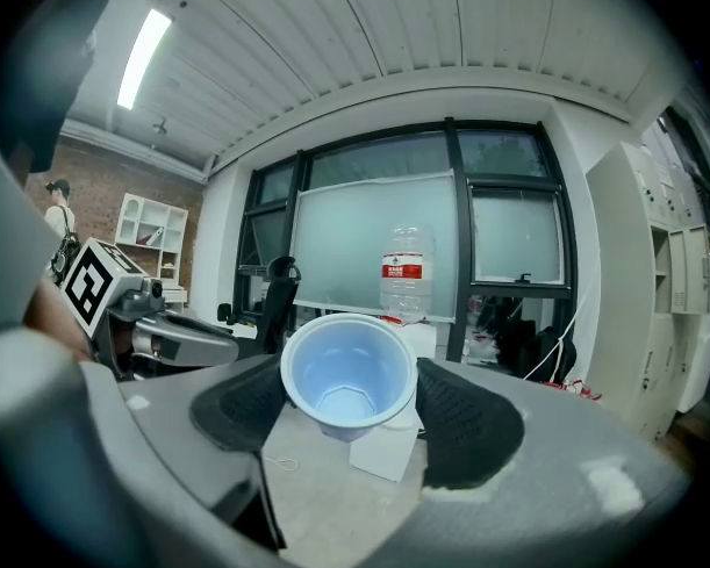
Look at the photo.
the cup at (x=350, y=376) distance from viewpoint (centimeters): 11.2
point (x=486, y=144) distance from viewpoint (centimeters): 110.7
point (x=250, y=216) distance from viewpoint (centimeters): 213.3
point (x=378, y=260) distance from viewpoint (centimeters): 148.8
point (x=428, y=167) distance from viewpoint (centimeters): 132.9
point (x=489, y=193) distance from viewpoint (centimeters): 110.4
